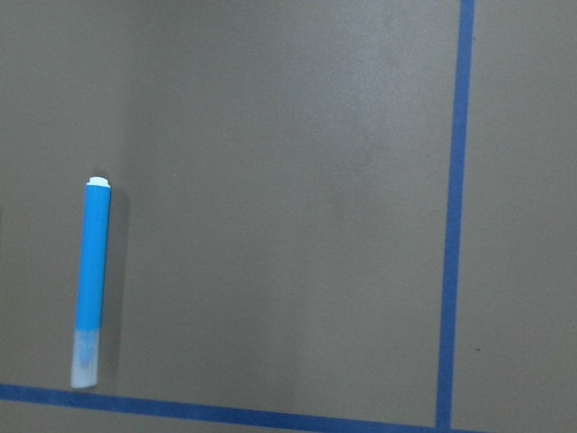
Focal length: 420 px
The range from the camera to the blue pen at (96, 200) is 27.2 cm.
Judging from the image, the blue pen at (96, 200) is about 13.5 cm long.
